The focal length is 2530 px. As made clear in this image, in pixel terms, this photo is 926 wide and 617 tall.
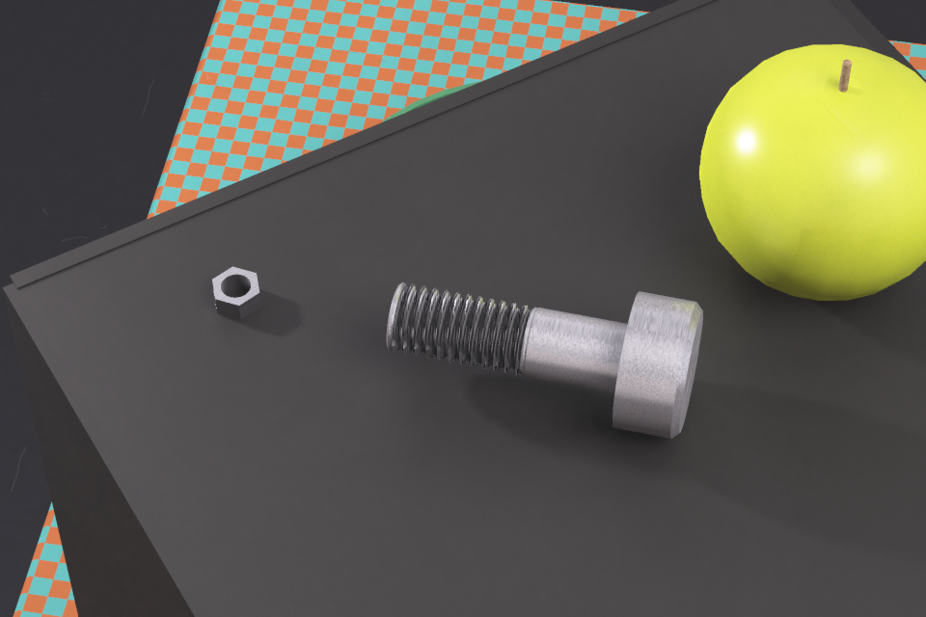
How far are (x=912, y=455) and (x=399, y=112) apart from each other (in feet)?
1.653

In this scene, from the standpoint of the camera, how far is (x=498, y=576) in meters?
0.671

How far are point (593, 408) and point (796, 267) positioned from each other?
0.068m

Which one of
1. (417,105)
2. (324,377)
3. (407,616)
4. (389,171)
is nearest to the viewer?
(407,616)

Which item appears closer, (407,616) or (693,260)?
(407,616)

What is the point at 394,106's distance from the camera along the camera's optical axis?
4.060 feet

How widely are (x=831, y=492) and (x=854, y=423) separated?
2.5 cm

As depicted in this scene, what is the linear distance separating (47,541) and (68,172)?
0.977m

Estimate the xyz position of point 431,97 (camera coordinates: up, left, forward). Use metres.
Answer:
(0.097, 0.014, 1.163)

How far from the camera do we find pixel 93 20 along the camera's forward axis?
2130 millimetres

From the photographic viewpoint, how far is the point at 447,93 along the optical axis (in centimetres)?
116.5

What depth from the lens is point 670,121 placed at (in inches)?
30.51

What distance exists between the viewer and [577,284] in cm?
73.4

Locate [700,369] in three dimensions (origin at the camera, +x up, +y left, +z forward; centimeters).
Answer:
(-1.7, -6.7, 71.5)

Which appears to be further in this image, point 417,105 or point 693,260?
point 417,105

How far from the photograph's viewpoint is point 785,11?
0.805 metres

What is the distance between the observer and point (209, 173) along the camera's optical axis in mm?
1211
